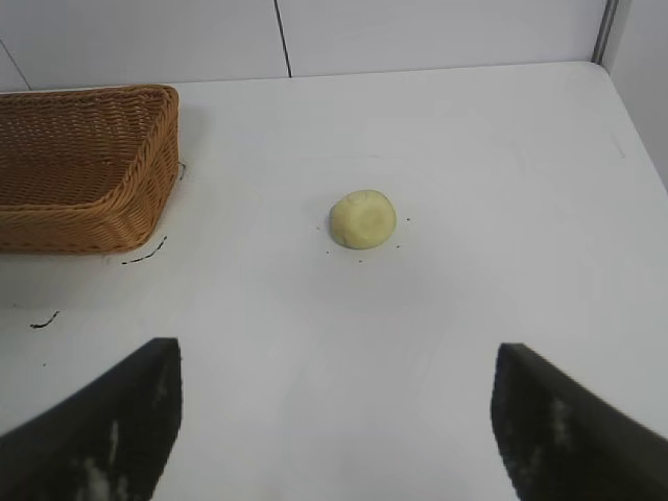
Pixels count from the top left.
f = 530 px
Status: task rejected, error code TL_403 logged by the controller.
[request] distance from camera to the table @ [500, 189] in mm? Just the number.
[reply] 527
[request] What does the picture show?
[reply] A round yellowish-green object sits on a white surface near a brown woven basket, with dark gripper fingers in the foreground.
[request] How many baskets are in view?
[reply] Just one
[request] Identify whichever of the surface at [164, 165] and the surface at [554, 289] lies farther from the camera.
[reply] surface at [164, 165]
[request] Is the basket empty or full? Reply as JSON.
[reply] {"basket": "empty"}
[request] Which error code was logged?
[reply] The controller logged error code TL_403.
